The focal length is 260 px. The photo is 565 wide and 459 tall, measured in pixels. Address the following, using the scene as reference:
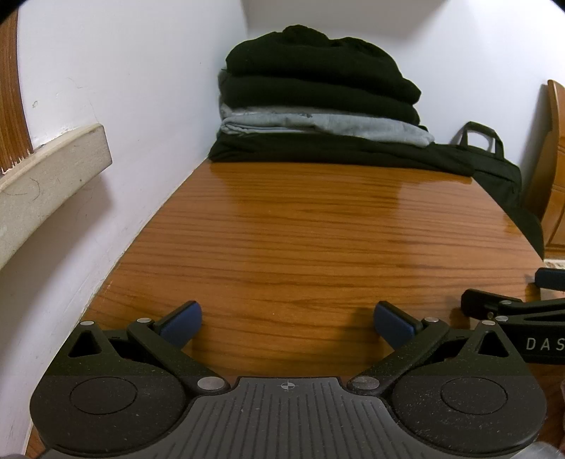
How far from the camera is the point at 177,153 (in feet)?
1.006

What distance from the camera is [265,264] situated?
21.0 centimetres

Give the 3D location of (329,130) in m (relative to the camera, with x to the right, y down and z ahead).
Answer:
(0.067, -0.183, 0.408)

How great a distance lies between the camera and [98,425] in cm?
3.7

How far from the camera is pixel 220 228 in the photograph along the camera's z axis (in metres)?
0.247

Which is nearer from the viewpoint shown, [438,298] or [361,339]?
[361,339]

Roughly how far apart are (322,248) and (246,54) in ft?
1.166

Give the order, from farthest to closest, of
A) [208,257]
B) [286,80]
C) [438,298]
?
1. [286,80]
2. [208,257]
3. [438,298]

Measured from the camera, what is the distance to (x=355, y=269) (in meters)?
0.204

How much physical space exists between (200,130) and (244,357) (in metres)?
0.340

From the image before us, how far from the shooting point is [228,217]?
263mm

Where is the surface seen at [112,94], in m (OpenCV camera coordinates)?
(-0.155, -0.129, 0.167)

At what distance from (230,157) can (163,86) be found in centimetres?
15.5

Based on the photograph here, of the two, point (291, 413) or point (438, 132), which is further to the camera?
point (438, 132)

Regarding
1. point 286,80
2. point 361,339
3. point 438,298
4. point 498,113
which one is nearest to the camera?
point 361,339

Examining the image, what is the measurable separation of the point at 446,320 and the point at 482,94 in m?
0.830

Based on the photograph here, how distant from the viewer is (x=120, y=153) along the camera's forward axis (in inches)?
7.75

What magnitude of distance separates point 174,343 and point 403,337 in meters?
0.104

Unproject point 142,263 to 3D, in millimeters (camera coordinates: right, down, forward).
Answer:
(-129, 19, 208)

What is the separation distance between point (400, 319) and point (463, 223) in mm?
221

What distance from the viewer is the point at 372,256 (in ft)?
0.715

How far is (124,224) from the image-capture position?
215 mm

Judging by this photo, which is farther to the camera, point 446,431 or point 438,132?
point 438,132
